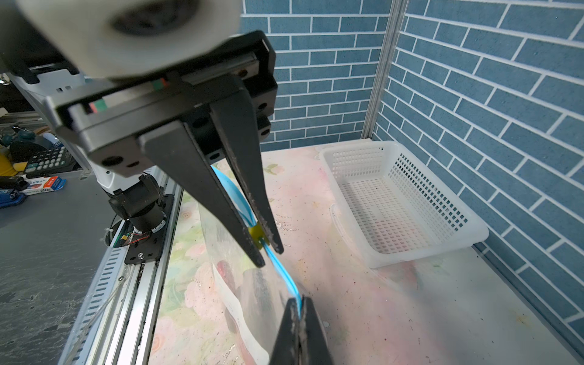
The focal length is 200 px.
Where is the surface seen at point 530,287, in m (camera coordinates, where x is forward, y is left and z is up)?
(0.420, -0.479, -0.184)

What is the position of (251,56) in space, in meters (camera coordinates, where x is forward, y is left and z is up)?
(0.103, 0.023, 0.063)

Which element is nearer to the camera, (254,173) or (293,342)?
(293,342)

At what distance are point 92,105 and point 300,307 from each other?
0.109 meters

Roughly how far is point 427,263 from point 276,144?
1.996ft

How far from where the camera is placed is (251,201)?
116 millimetres

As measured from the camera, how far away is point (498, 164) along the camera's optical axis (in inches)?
17.42

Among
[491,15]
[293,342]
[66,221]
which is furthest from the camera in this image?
[66,221]

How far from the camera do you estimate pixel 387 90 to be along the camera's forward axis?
74.2 centimetres

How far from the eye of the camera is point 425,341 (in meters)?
0.365

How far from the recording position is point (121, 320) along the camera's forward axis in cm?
37.5

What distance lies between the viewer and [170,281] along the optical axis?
428 millimetres

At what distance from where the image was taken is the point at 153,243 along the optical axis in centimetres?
47.6

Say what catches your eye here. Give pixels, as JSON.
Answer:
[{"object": "zip-top bag", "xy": [249, 284]}, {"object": "yellow slider", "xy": [256, 235]}]

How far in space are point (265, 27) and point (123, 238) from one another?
0.634 meters

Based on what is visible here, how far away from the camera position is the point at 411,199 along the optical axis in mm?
566

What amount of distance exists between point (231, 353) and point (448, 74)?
74.9cm

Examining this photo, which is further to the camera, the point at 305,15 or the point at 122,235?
the point at 305,15
